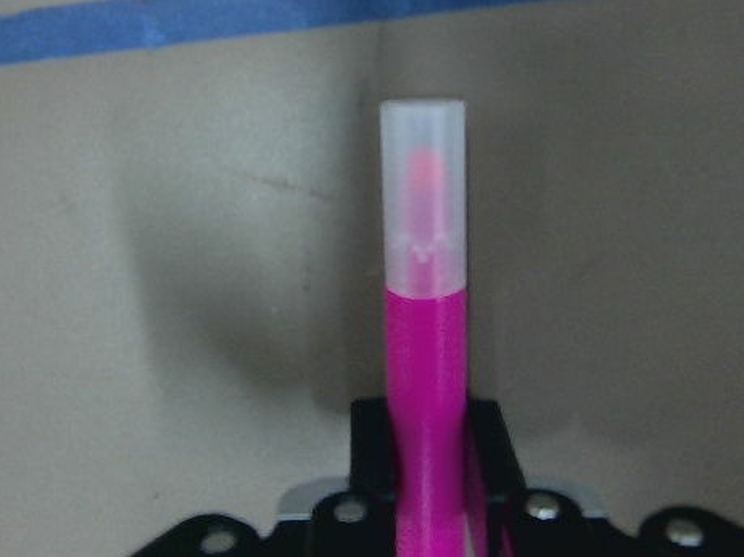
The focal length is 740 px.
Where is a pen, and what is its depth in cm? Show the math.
Position in the image: (421, 129)
Edge pixels: (387, 332), (464, 331)
Apparent size = sqrt((464 - 387)^2 + (332 - 331)^2) = 77 px
Actual size: about 1.5 cm
Depth = focal length * actual size / apparent size = 740 * 1.5 / 77 = 14.4 cm
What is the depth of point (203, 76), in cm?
15.0
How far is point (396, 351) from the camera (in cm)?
14.7
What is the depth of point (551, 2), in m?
0.143
